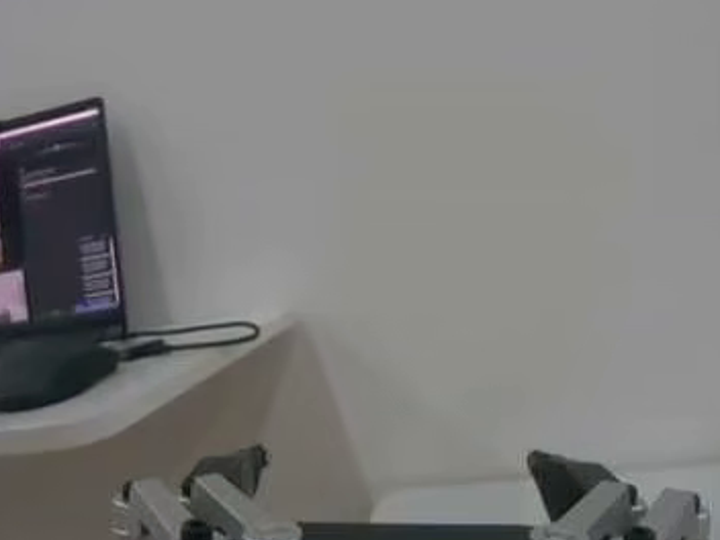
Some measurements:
Comparing the point at (x=238, y=279) and the point at (x=610, y=219), the more distant object is the point at (x=238, y=279).
Along the camera's viewing axis, the point at (x=389, y=242) is 0.68 m out.
The nearer to the camera, of the point at (x=624, y=19) and the point at (x=248, y=148), is the point at (x=624, y=19).
